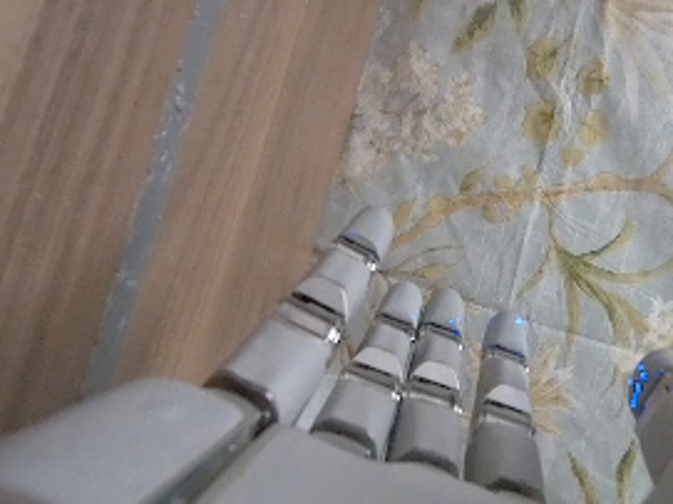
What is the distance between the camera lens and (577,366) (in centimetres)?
42.9

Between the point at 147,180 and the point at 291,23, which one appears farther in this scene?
the point at 291,23

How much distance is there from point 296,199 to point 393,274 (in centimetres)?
10.9

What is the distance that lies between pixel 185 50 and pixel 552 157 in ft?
1.04

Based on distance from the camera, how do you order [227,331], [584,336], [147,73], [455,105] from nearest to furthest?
[147,73]
[227,331]
[584,336]
[455,105]

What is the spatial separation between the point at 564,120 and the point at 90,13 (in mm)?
371

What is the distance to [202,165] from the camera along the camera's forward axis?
26.4 centimetres

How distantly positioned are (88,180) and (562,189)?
0.36 metres

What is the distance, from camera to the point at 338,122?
46.5 cm

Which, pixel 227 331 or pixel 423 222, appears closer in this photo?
pixel 227 331

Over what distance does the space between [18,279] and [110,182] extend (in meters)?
0.04

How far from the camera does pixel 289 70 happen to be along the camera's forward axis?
339 millimetres

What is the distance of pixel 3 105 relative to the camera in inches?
6.33

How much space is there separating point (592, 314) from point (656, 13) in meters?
0.23

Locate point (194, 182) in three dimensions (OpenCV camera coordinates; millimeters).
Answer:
(-56, -25, 262)

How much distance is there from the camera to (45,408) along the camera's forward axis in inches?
7.82

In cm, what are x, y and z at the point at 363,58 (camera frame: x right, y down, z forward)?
(2.9, -14.7, 49.4)

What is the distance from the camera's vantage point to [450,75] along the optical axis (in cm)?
47.9

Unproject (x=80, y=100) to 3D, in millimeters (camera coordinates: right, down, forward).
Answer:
(-69, -38, 186)

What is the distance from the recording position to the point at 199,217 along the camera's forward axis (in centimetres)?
27.3

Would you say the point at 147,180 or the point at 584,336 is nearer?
the point at 147,180

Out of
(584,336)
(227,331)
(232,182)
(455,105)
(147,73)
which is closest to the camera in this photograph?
(147,73)

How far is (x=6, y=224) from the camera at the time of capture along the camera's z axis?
6.67 inches
